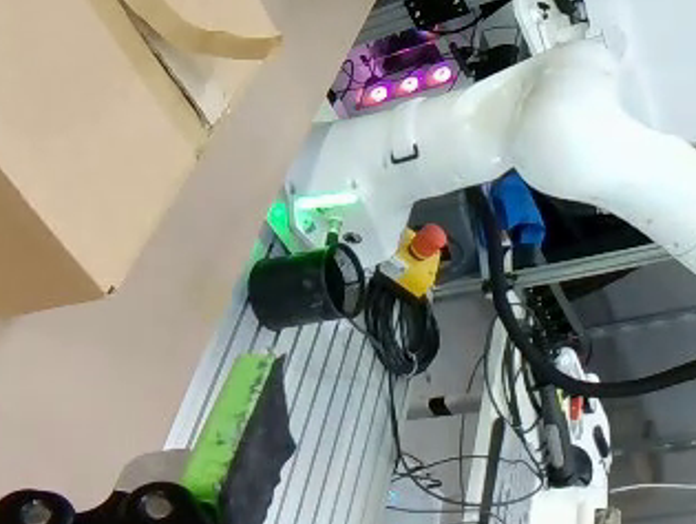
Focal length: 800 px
Roughly how far is the surface at x=383, y=248 from the surface at x=381, y=175 in the actual scene?
7.4 centimeters.
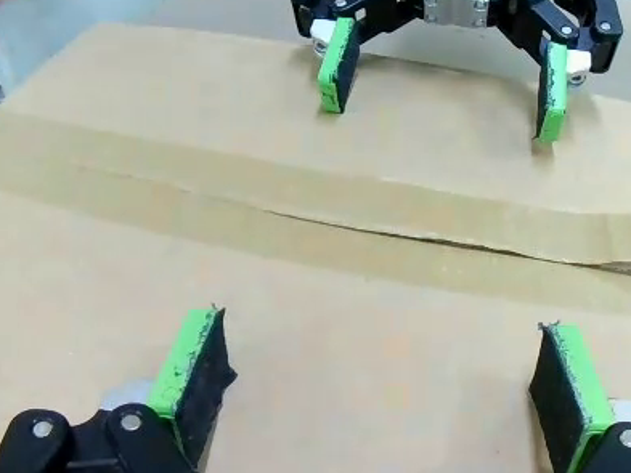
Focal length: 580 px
Roughly how far is the surface at x=463, y=93 from the surface at x=493, y=379 in the actual scene?
13.6 centimeters.
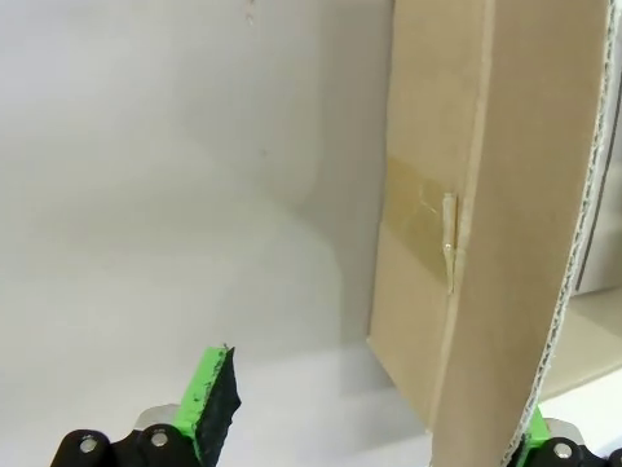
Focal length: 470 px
Roughly how far is the surface at x=481, y=299 from the surface at x=383, y=387 in the actual scene?
19.1 centimeters.
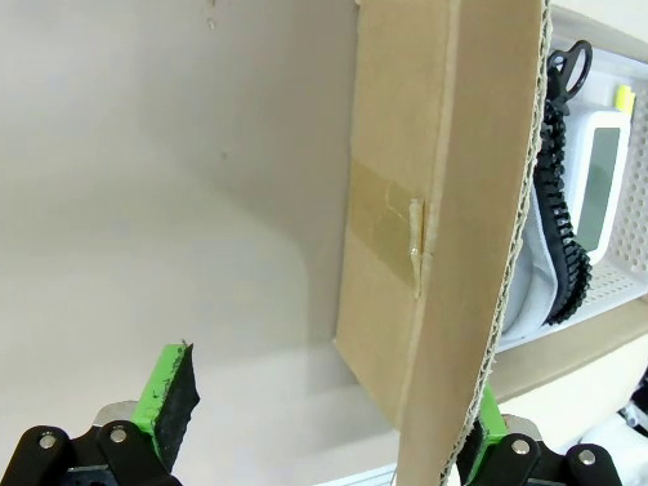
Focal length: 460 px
Roughly how far is the surface at x=214, y=262 from the surface at x=280, y=244 in the actual scene?
4.0 centimeters.
